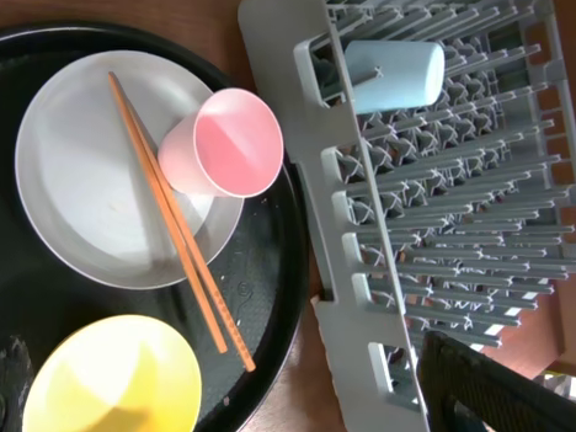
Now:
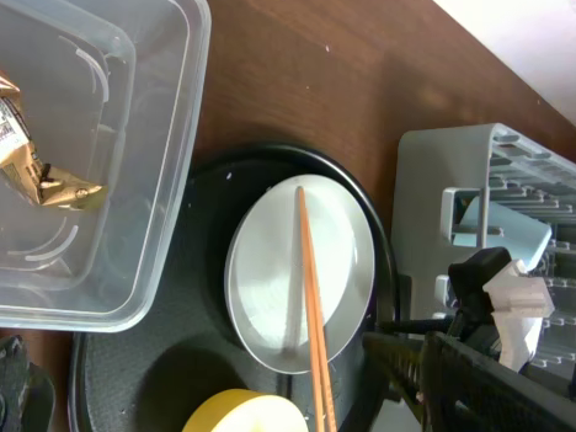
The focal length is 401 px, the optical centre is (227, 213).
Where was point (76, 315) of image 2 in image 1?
out of view
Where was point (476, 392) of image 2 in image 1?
on the gripper
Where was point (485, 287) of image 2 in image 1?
moved
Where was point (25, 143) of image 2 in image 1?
out of view
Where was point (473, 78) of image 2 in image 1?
out of view
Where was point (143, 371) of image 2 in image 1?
out of view
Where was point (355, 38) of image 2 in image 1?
out of view
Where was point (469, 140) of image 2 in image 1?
out of view
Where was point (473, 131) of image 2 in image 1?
out of view
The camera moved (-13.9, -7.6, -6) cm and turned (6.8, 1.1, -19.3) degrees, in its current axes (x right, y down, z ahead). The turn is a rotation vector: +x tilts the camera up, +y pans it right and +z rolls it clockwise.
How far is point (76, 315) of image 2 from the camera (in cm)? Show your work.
In image 1: out of view, so can't triangulate
Estimated depth ≈ 18.6 cm
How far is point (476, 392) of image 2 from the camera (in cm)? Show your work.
In image 1: it moves with the camera, so can't triangulate
Estimated depth ≈ 7.5 cm
